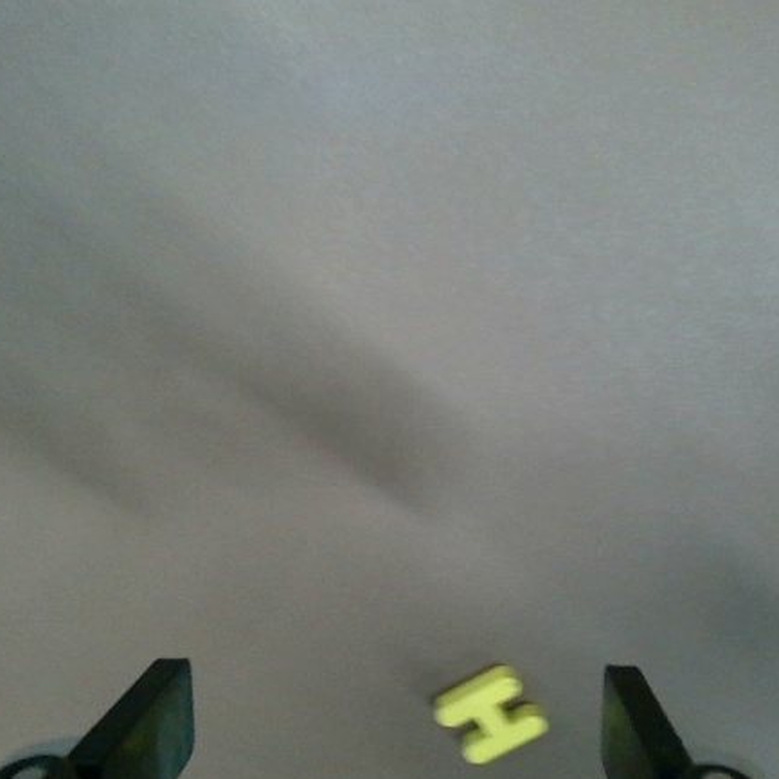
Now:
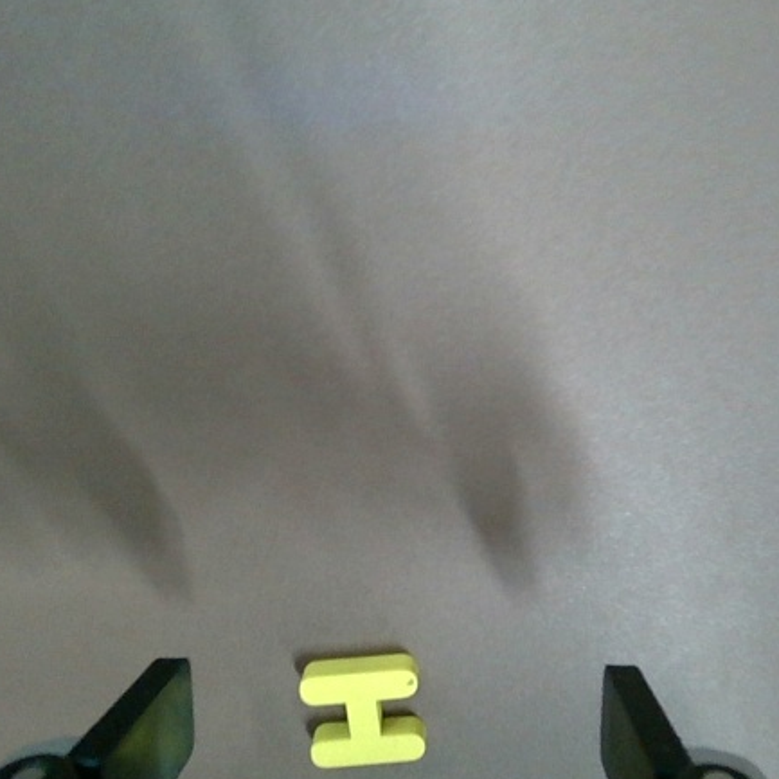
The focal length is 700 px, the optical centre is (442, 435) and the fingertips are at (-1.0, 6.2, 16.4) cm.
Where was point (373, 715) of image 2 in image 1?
[496, 715]
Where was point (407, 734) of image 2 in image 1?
[528, 718]
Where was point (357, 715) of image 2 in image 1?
[484, 720]
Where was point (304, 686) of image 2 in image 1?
[437, 714]
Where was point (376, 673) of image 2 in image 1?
[486, 688]
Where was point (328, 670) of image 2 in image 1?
[449, 699]
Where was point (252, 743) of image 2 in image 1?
[414, 756]
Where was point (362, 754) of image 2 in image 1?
[502, 744]
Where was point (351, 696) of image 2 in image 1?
[474, 710]
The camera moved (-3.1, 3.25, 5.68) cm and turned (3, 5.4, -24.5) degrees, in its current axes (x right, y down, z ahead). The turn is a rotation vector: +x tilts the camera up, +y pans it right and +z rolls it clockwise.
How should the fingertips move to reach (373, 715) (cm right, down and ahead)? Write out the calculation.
In image 1: (496, 715)
Lens distortion: small
With the camera's turn undone = (496, 715) rotated by (-3, -5.4, 24.5) degrees = (300, 742)
Disparity in x = 300 - 373 = -73 px
Pixels from centre = 300 - 442 = -142 px
Depth = (focal length * move right - pixels from centre * move ahead) / disparity = (700 * (-3.1) - (-142) * 5.68) / (-73) = (-2170 - (-806.56)) / (-73) = -1363.44 / (-73) = 18.7 cm
Right of the camera = (x - centre x) * depth / focal length = (373 - 442) * 18.7 / 700 = -1.8 cm
Down from the camera = (y - centre y) * depth / focal length = (715 - 435) * 18.7 / 700 = 7.5 cm
Offset = (right, down, depth) - fingertips = (-1.8, 7.5, 18.7) - (-1.0, 6.2, 16.4) = (-0.8, 1.3, 2.3) cm
Between the fingers? no
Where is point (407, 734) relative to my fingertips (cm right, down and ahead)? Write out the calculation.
In image 1: (528, 718)
Lens distortion: small
With the camera's turn undone = (528, 718) rotated by (-3, -5.4, 24.5) degrees = (329, 757)
Disparity in x = 329 - 407 = -78 px
Pixels from centre = 329 - 442 = -113 px
Depth = (focal length * move right - pixels from centre * move ahead) / disparity = (700 * (-3.1) - (-113) * 5.68) / (-78) = (-2170 - (-641.84)) / (-78) = -1528.16 / (-78) = 19.6 cm
Right of the camera = (x - centre x) * depth / focal length = (407 - 442) * 19.6 / 700 = -1.0 cm
Down from the camera = (y - centre y) * depth / focal length = (734 - 435) * 19.6 / 700 = 8.4 cm
Offset = (right, down, depth) - fingertips = (-1.0, 8.4, 19.6) - (-1.0, 6.2, 16.4) = (0.0, 2.2, 3.2) cm
Between the fingers? no
